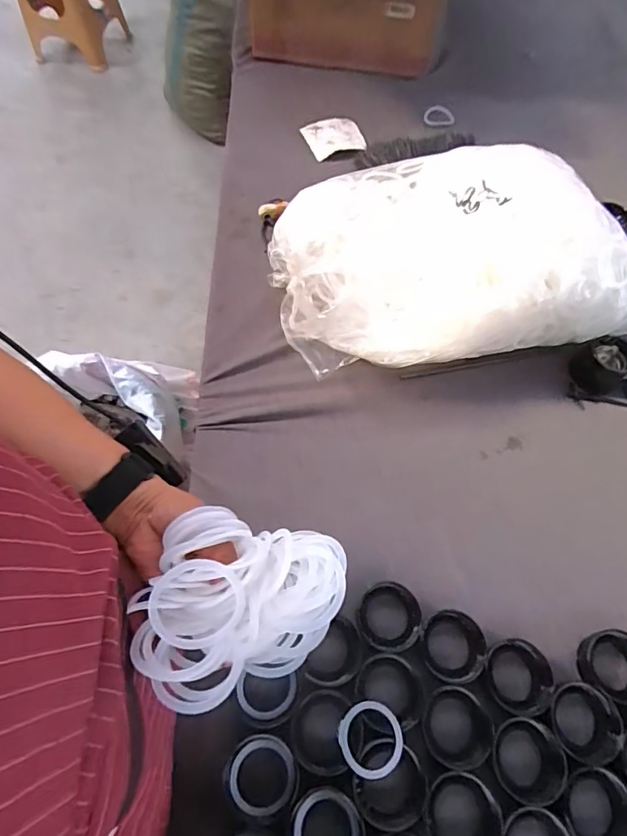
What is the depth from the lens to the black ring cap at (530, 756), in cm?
47.4
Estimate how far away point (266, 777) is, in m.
0.446
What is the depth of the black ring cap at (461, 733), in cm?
48.1
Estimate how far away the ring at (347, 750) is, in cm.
46.0
